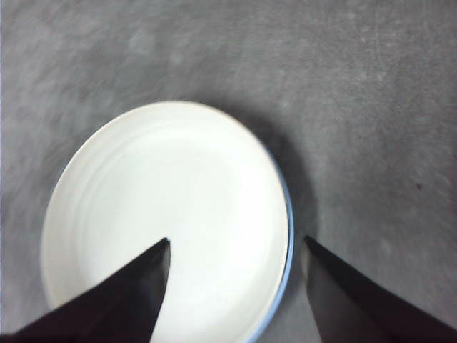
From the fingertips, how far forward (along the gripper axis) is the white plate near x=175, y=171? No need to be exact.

15 cm

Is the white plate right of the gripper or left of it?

left

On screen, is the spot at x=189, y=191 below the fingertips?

no

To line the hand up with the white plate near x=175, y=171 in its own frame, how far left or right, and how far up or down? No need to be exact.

left by 5 cm, down by 3 cm

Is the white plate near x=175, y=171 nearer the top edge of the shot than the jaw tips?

yes

